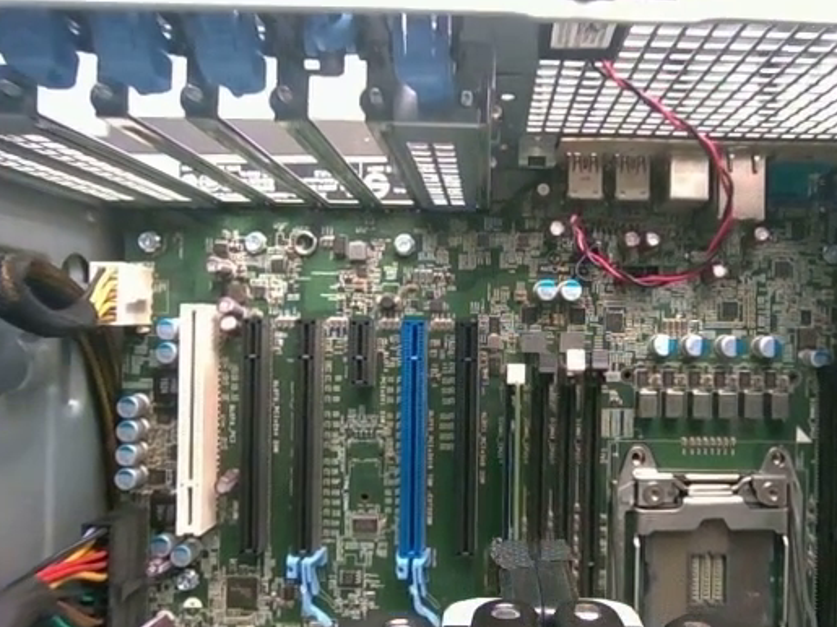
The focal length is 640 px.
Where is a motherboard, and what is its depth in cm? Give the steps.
Location: (431, 390)
Opposite edges: (123, 458), (818, 401)
Size in pixels = sqrt((818 - 123)**2 + (458 - 401)**2) = 697 px
True size ~ 27.2 cm
Depth = focal length * true size / size in pixels = 640 * 27.2 / 697 = 25.0 cm
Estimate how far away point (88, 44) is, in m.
0.137
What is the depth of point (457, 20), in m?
0.136
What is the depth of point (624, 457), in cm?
25.4
